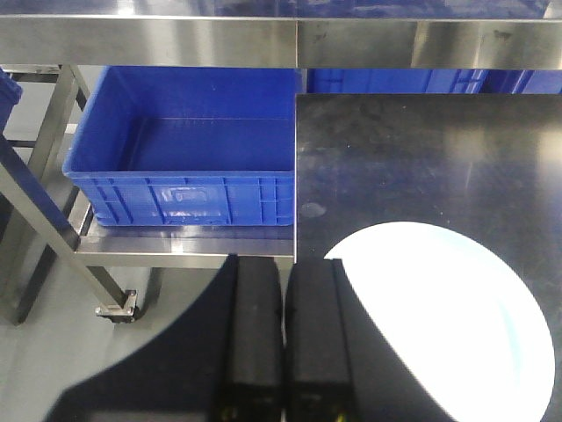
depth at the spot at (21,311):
123.4 centimetres.
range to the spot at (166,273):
129.2 centimetres.
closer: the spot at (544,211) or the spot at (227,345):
The spot at (227,345).
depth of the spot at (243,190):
80.2 centimetres.
